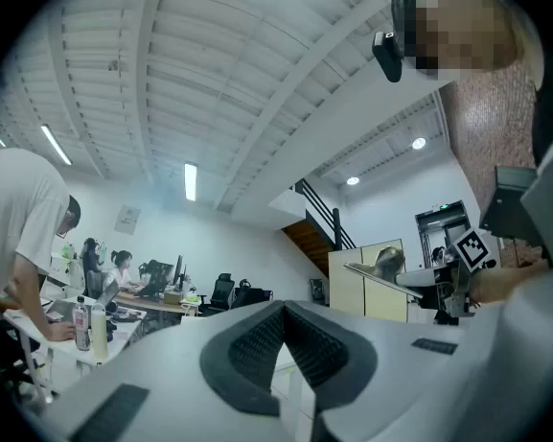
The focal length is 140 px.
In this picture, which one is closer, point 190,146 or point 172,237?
point 190,146

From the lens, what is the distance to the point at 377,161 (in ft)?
21.844

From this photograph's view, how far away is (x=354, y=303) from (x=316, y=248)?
2554 millimetres

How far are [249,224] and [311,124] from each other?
3.636 m

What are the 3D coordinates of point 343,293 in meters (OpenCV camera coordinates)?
(1.806, 1.976, 3.415)

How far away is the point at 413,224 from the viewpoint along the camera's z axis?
16.579 feet

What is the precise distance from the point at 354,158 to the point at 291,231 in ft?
17.286

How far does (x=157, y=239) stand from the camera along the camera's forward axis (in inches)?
121.46

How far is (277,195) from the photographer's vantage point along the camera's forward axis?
9.560ft

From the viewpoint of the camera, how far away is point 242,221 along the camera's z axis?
4.534 metres

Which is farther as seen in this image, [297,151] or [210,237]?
[210,237]

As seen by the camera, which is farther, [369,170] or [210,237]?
[369,170]

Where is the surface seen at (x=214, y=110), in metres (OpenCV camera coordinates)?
(-0.889, -1.555, 1.701)

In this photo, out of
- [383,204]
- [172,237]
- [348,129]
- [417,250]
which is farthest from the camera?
[383,204]

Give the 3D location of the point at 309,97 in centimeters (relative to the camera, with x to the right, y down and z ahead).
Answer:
(38.8, -157.2, 149.6)

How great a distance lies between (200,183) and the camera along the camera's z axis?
3.363 m

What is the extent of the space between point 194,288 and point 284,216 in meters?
2.676

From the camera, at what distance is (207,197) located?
12.957 ft

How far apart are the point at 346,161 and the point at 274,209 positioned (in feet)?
18.674

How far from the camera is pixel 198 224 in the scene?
12.716 feet

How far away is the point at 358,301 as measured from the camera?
3022 mm

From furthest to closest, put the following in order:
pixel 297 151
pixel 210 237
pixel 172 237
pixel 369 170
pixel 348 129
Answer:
pixel 369 170
pixel 210 237
pixel 172 237
pixel 297 151
pixel 348 129

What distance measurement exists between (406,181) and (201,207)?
9.061m
